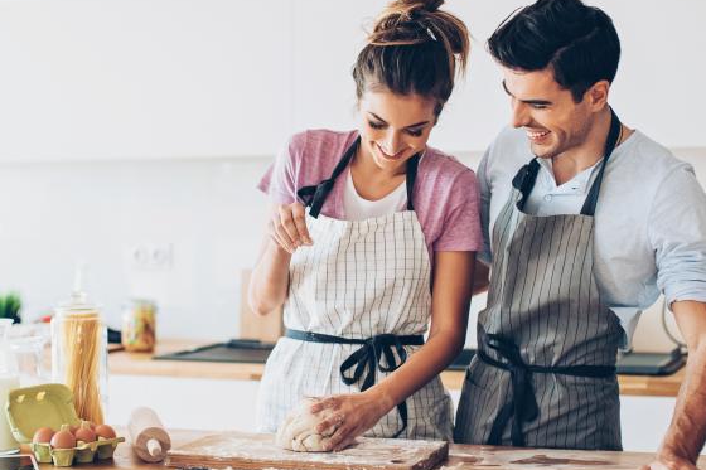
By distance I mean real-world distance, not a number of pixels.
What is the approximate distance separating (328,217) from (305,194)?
67 millimetres

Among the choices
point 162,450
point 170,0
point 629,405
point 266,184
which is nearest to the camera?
point 162,450

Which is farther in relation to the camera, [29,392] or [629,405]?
[629,405]

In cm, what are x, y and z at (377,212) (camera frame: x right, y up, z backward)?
(5, 4, -218)

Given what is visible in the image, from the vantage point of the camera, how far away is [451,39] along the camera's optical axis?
2030 millimetres

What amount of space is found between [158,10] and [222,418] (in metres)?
1.34

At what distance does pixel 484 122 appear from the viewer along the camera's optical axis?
334 cm

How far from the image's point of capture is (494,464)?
5.95ft

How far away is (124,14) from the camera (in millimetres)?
3658

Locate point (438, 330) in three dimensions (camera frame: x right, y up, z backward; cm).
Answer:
(16, -18, -206)

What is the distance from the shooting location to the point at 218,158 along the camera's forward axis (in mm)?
3811

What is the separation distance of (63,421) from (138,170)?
228 centimetres

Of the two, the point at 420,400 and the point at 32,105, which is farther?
the point at 32,105

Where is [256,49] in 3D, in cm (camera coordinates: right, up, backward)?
(-31, 59, -352)

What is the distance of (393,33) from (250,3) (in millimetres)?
1607

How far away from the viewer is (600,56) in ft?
6.66

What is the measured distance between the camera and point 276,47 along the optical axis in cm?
350

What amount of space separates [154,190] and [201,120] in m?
0.59

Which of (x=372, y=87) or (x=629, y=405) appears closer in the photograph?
(x=372, y=87)

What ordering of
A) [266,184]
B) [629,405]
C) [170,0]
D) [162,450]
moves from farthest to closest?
1. [170,0]
2. [629,405]
3. [266,184]
4. [162,450]

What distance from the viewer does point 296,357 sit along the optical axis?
2.17 metres

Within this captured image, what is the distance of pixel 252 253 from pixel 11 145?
917mm

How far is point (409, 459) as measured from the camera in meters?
1.75
